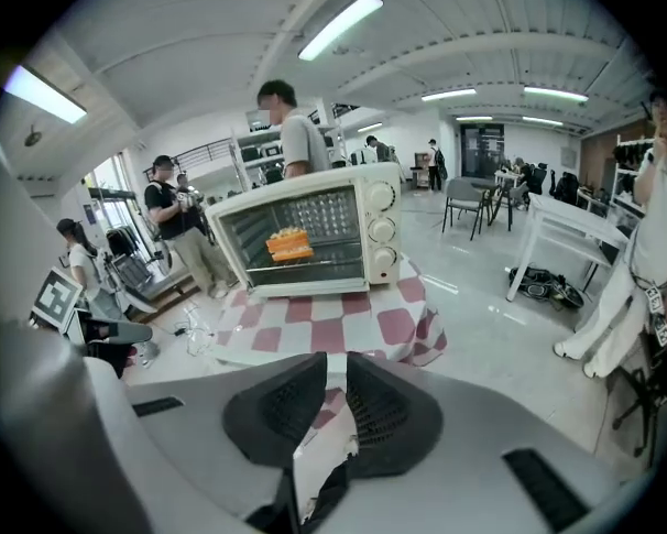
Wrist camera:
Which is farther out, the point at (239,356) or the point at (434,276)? Of the point at (239,356) and the point at (434,276), the camera is farther from the point at (434,276).
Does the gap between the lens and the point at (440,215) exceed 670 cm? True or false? false
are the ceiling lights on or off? they're on
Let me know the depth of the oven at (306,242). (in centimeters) As far as I can tell, the oven at (306,242) is 40 cm from the camera.
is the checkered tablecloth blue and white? no, it's reddish-pink and white
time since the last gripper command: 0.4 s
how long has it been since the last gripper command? 0.4 s
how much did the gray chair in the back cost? can't tell from the photo
